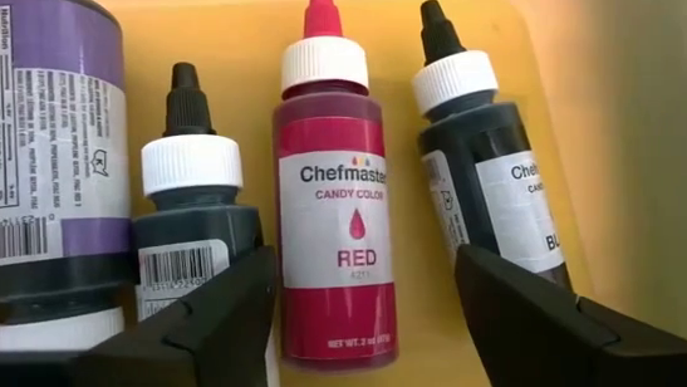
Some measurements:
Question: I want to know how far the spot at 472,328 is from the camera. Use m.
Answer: 0.099 m

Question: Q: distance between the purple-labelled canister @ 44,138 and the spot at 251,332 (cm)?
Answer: 7.1 cm

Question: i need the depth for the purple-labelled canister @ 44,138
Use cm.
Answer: 9.9 cm

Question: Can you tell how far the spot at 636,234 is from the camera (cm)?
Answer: 16.4 cm

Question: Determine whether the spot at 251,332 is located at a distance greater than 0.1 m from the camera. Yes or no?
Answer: No

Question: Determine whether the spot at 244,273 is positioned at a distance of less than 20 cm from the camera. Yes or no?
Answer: Yes

